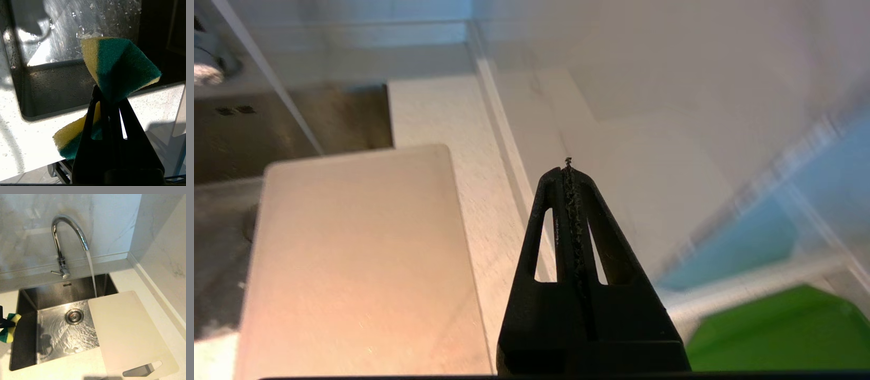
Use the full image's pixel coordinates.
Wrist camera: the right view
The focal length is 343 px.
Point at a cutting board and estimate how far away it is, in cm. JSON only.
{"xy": [358, 253], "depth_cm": 40.7}
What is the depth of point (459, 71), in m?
0.664
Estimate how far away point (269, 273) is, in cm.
38.2
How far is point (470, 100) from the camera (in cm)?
61.9
